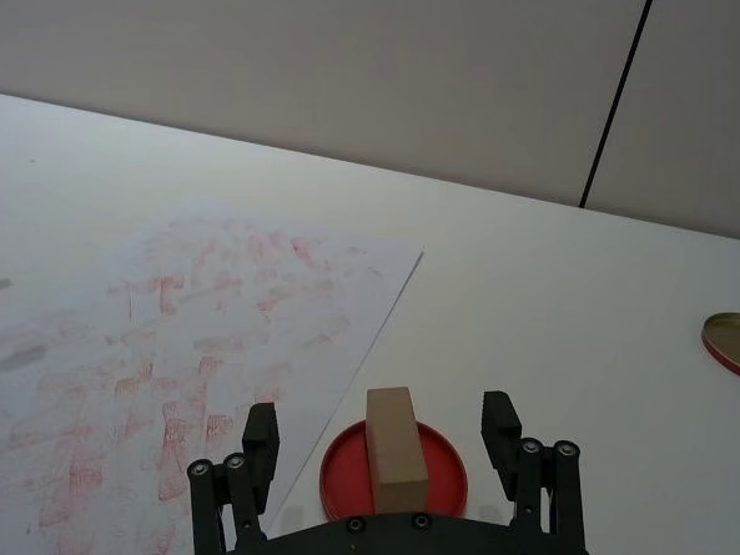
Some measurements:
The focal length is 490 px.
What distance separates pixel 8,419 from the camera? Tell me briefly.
Around 23.2 cm.
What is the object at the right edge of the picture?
It is a shallow round lid or dish with a red rim and a gold-coloured interior, only partly in view.
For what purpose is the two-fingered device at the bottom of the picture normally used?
Grasping and holding objects.
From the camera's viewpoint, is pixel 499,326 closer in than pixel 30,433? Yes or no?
No.
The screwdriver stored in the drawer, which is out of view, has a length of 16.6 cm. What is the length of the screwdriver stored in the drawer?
The screwdriver stored in the drawer is 16.6 cm long.
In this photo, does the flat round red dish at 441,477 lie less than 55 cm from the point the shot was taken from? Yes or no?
Yes.
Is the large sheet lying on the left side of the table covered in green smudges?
No, the smudges on the sheet are reddish.
